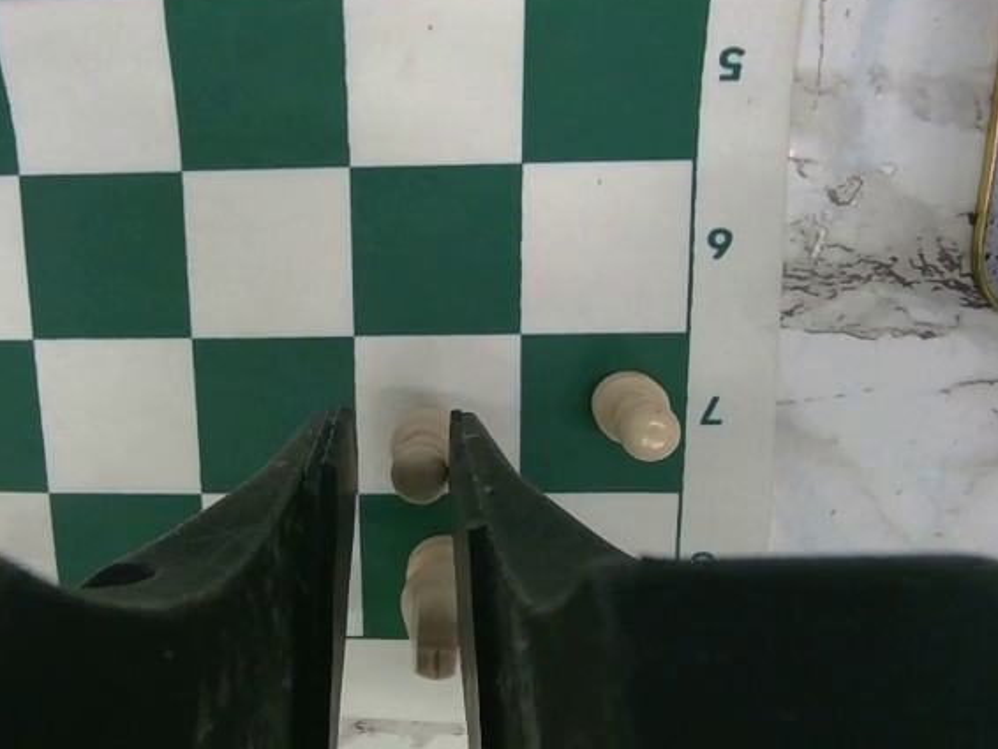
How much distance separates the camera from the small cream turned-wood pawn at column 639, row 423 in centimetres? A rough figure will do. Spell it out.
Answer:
fifteen centimetres
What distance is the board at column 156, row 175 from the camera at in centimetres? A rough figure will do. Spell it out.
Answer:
seventeen centimetres
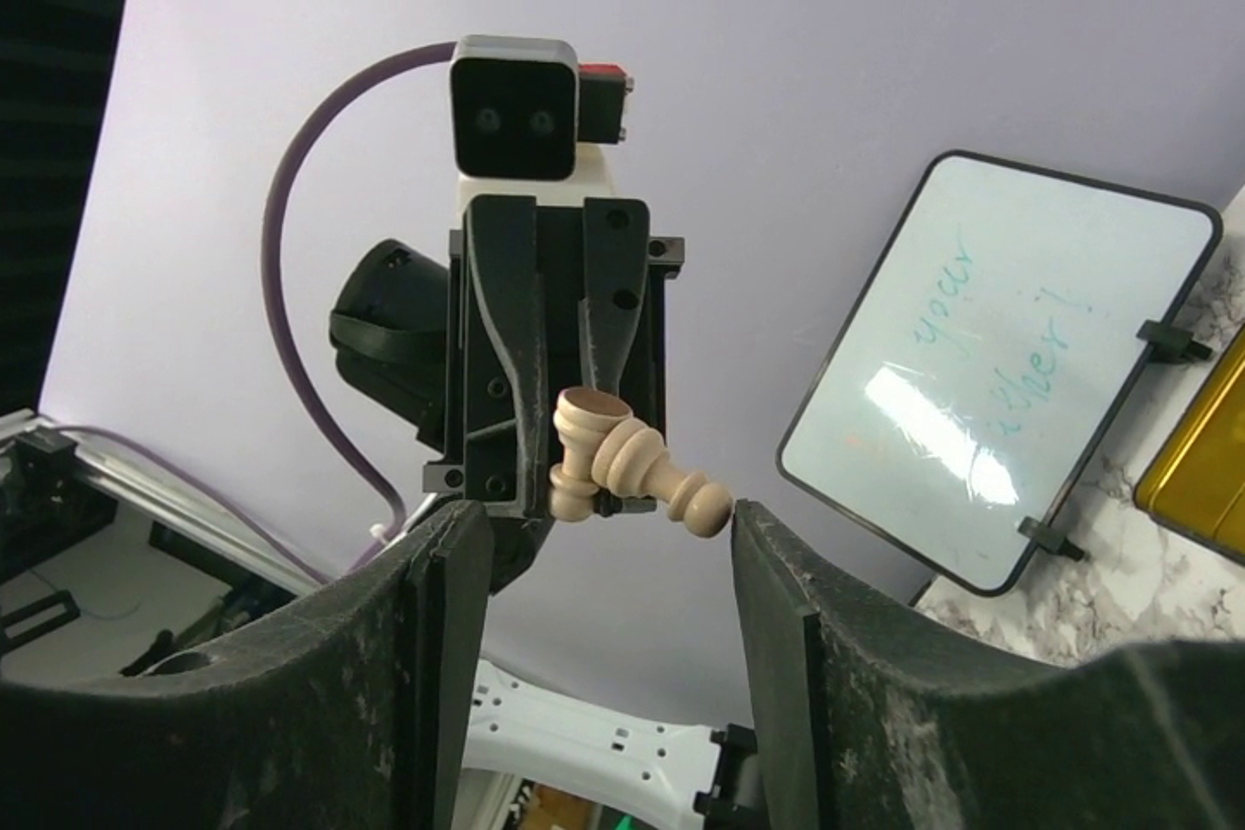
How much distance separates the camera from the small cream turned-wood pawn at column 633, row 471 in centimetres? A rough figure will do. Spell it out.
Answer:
fifteen centimetres
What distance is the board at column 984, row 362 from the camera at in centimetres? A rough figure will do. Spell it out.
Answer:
fifty-five centimetres
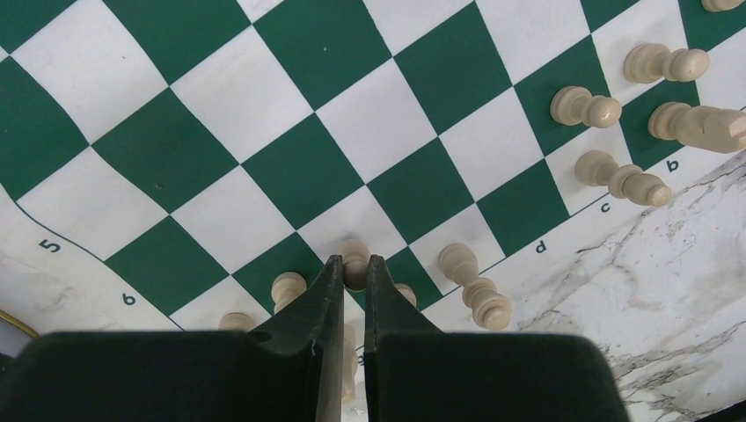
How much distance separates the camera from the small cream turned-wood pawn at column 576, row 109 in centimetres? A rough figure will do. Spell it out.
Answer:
fifteen centimetres
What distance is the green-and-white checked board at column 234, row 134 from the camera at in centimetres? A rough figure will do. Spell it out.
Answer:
fifteen centimetres
